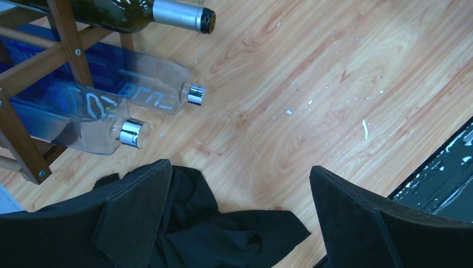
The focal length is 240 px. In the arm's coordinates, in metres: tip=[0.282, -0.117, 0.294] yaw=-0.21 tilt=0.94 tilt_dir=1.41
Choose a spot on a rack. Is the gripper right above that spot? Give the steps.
Rack: at (35, 153)
Where the gripper would land: (252, 157)
Error right in the picture ≈ -0.236 m
Error up in the picture ≈ 0.002 m
Picture right, in the arm's axes = (cos(yaw), sin(yaw)) = (cos(-0.21), sin(-0.21)) = (0.978, -0.208)
Picture up, in the arm's axes = (-sin(yaw), cos(yaw)) = (0.208, 0.978)
Move = error right × picture right + error up × picture up = -0.236 × (0.978, -0.208) + 0.002 × (0.208, 0.978) = (-0.230, 0.051) m
New position = tip + move = (0.282, -0.117) + (-0.230, 0.051) = (0.052, -0.066) m
Length of the move = √((-0.230)² + 0.051²) = 0.236 m
Lined up (within 0.02 m)? 0.236 ≥ 0.02, so no
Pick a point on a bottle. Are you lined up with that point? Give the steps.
Bottle: at (73, 115)
Where the gripper would land: (252, 157)
Error right in the picture ≈ -0.195 m
Error up in the picture ≈ 0.045 m
Picture right, in the arm's axes = (cos(yaw), sin(yaw)) = (cos(-0.21), sin(-0.21)) = (0.978, -0.208)
Picture up, in the arm's axes = (-sin(yaw), cos(yaw)) = (0.208, 0.978)
Move = error right × picture right + error up × picture up = -0.195 × (0.978, -0.208) + 0.045 × (0.208, 0.978) = (-0.181, 0.085) m
New position = tip + move = (0.282, -0.117) + (-0.181, 0.085) = (0.101, -0.032) m
Length of the move = √((-0.181)² + 0.085²) = 0.200 m
Lined up (within 0.02 m)? 0.200 ≥ 0.02, so no
